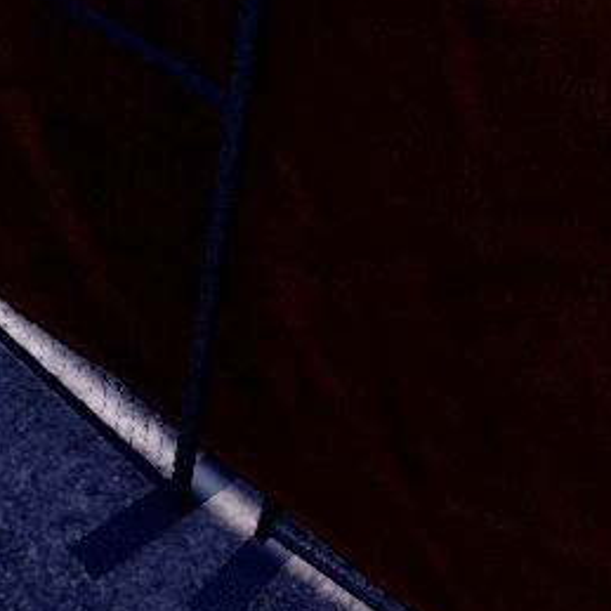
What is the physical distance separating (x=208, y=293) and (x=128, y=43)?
0.67m

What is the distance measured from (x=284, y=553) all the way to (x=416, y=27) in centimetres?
192

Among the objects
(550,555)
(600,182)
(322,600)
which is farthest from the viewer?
(322,600)

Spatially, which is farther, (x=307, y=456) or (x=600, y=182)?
(x=307, y=456)

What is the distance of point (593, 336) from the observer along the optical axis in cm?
155

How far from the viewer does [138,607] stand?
8.17ft

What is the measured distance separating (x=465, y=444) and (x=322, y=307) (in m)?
0.52

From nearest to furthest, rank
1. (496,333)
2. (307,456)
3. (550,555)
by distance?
(496,333), (550,555), (307,456)

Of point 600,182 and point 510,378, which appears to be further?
point 510,378

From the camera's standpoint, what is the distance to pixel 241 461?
2.51 m

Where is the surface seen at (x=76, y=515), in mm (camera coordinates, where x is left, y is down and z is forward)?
(795, 750, 2718)

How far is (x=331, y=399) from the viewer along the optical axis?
6.96 feet

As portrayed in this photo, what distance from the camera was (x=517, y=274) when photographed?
1602mm

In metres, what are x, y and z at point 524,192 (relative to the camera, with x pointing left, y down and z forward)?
(-0.45, -0.23, 1.52)

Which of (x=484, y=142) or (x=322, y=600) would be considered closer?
(x=484, y=142)

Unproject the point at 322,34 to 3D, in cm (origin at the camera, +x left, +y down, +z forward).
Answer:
(-4, -58, 166)

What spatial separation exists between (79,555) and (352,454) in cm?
108

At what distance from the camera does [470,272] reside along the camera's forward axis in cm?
167

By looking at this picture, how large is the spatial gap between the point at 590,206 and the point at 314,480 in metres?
1.25

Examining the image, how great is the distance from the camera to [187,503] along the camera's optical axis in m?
2.78

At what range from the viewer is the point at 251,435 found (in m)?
2.42

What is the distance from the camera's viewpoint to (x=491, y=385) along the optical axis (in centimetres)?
176

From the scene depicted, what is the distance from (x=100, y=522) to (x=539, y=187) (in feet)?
6.48
